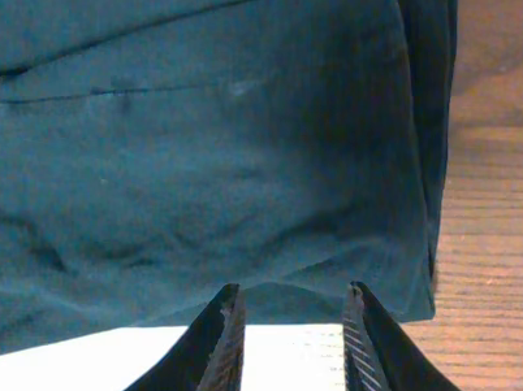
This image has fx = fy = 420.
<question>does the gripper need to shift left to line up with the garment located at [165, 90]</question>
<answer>Yes.</answer>
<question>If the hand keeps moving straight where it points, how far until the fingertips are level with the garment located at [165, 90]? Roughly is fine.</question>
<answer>Looks like 9 cm.</answer>
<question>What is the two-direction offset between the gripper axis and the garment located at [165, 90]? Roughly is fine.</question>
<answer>Shift 5 cm to the left and 3 cm up.</answer>
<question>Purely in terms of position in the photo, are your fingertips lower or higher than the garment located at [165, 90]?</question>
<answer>The fingertips are lower in the photo.</answer>
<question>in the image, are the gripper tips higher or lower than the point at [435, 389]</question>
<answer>The gripper tips are higher in the image.</answer>
